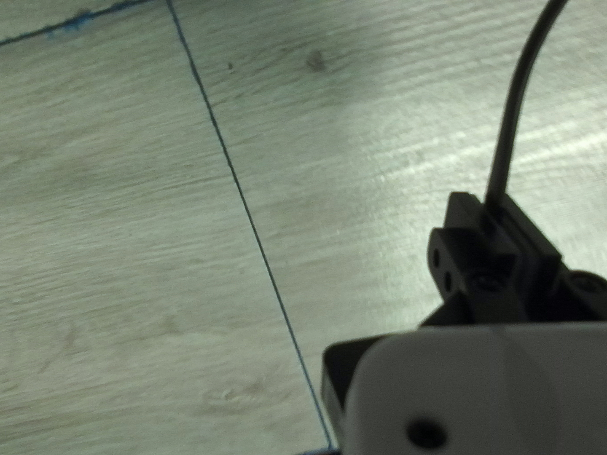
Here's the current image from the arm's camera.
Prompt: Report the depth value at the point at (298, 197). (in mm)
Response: Approximately 221 mm.

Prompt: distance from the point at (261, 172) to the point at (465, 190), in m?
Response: Estimated: 0.102 m.

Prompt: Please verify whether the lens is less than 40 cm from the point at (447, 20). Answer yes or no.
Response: Yes.

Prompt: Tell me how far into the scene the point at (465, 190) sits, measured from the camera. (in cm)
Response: Approximately 22.7 cm.

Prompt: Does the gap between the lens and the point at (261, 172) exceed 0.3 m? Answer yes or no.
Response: No.

